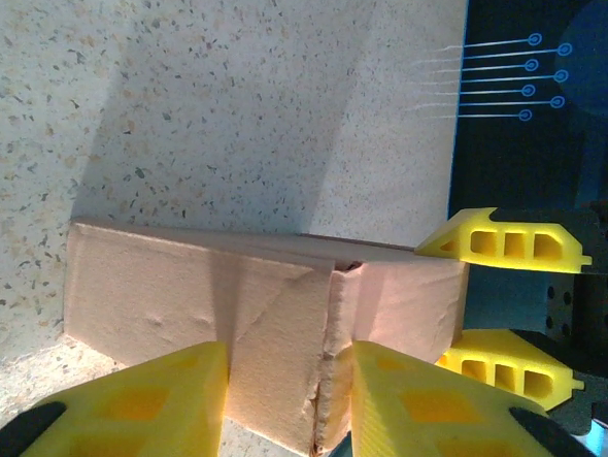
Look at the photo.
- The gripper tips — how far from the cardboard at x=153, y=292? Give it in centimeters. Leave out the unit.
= 4.3
